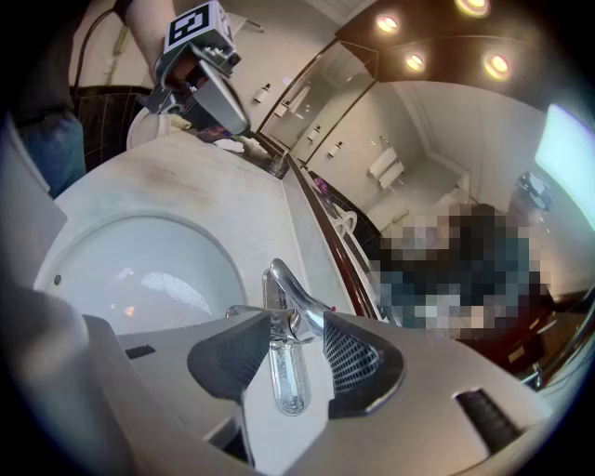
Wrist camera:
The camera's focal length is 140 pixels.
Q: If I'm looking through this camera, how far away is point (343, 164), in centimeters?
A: 131.5 cm
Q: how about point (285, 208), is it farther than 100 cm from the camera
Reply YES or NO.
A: NO
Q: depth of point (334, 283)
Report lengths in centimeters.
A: 28.1 cm
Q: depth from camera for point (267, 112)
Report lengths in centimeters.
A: 87.5 cm
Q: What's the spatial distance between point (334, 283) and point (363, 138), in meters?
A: 1.511 m
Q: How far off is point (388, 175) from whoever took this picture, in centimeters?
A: 137.9 cm
